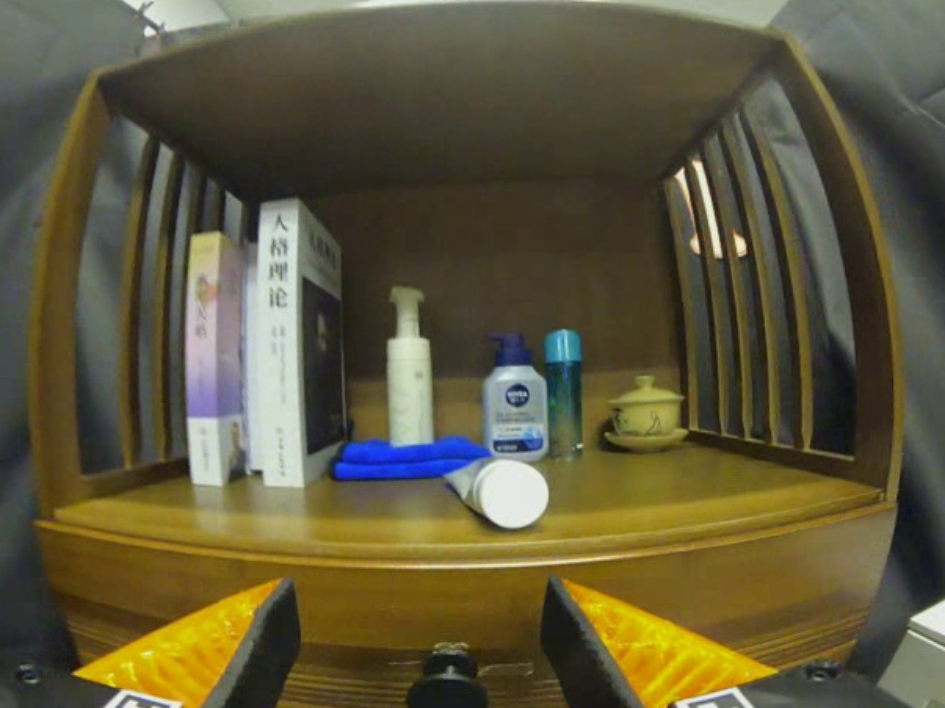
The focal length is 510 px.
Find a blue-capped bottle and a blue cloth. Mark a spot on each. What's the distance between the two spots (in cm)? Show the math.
Blue-capped bottle: pixel (513, 390), depth: about 47.2 cm
Blue cloth: pixel (450, 448), depth: about 43.1 cm
Gap in the image plane: about 8.2 cm
Depth gap = 47.2 - 43.1 = 4.1 cm
Distance = sqrt(gap in the image plane^2 + depth gap^2) = sqrt(8.2^2 + 4.1^2) = 9.2 cm
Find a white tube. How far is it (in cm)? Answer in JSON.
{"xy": [499, 484], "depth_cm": 25.9}
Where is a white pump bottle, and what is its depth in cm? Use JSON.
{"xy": [408, 351], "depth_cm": 48.3}
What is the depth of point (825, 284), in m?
0.88
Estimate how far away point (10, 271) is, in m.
0.66
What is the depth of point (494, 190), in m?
0.59
